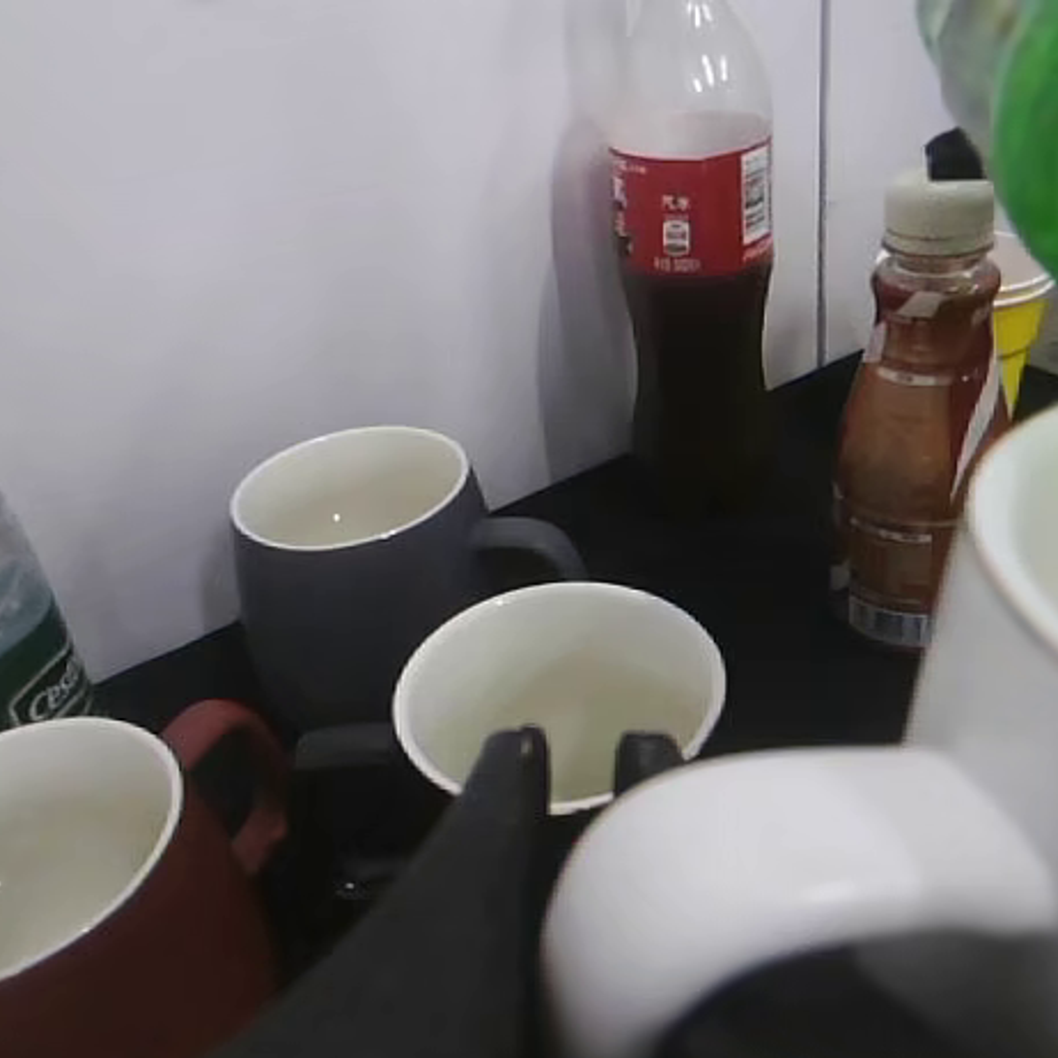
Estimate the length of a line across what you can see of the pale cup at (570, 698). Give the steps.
Real size ≈ 7.6 cm
Endpoints: (393, 698), (724, 698)
Size in the image = 724 - 393 = 331 px
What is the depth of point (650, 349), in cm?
43.8
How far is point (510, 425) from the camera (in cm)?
47.8
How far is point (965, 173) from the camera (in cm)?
31.3
